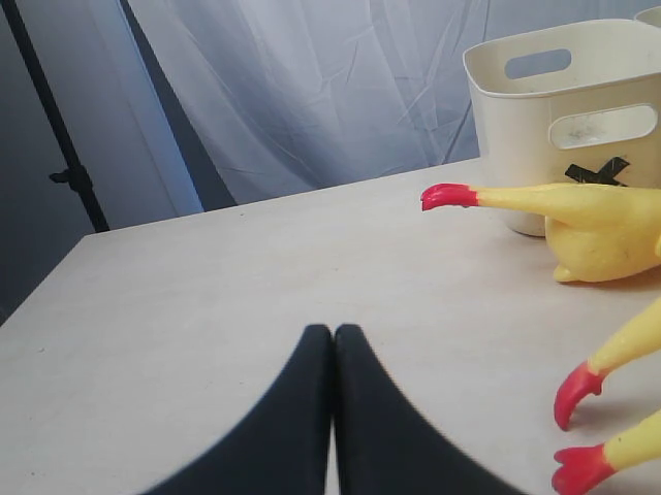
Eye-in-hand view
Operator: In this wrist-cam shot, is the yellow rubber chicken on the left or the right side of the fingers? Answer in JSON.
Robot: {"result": "right"}
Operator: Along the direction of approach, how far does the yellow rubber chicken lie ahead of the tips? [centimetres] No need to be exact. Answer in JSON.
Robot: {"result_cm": 25}
